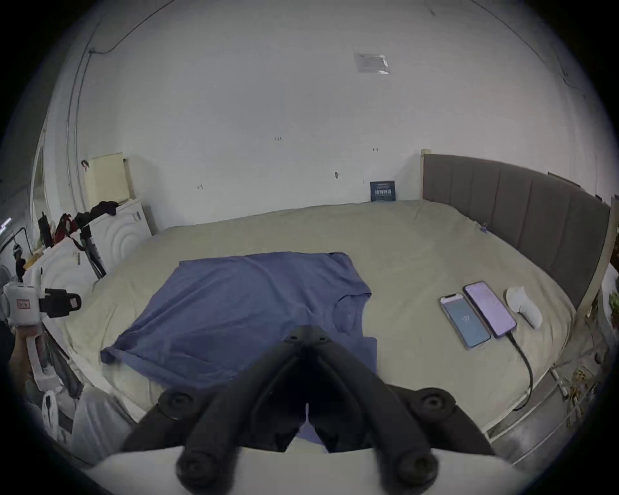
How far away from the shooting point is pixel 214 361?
0.877ft

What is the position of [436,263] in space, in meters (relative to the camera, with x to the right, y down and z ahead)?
(0.358, 0.044, 0.437)

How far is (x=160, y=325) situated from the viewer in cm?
33.0

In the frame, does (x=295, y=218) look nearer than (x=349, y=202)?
Yes

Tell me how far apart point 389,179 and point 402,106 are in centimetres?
53.5

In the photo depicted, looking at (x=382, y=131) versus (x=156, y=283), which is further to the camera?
(x=382, y=131)

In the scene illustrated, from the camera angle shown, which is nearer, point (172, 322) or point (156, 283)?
point (172, 322)

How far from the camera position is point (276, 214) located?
1.071 meters

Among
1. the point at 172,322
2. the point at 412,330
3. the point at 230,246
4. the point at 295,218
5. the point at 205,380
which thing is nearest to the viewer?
the point at 205,380

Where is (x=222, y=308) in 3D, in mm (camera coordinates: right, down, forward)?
(-208, 146, 392)

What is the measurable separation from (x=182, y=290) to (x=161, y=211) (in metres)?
1.269

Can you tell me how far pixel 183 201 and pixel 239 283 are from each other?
117.7 centimetres

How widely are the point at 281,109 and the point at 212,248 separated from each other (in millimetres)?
925

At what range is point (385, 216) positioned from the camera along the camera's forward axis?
807mm

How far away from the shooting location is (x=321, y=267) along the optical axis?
48.9cm

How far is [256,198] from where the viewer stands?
119.0cm

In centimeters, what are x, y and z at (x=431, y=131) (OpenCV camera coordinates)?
(84.7, -80.7, 92.1)

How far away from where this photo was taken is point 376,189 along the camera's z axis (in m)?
1.142

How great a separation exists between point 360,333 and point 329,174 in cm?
102.2

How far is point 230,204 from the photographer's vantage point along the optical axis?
121.1 cm

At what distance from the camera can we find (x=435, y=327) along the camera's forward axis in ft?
0.925

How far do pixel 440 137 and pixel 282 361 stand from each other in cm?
152.9

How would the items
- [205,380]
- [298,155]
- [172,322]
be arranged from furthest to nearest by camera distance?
[298,155], [172,322], [205,380]
